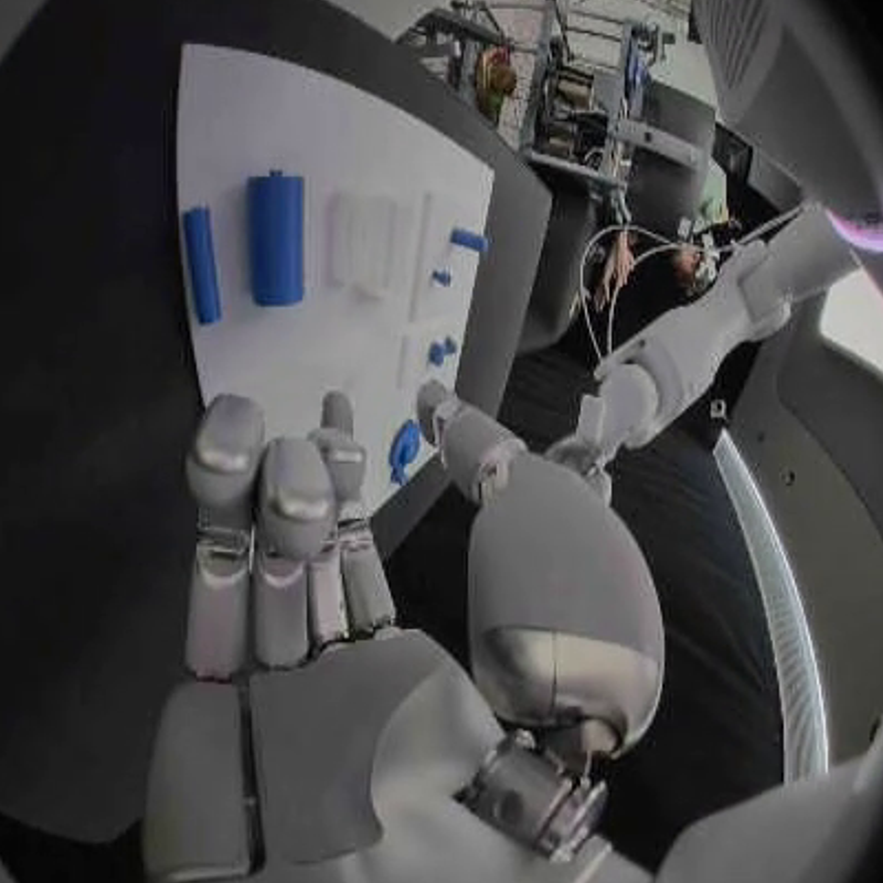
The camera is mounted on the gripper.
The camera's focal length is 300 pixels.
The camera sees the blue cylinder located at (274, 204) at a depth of 12.2 cm.
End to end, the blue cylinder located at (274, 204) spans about 5.9 cm.
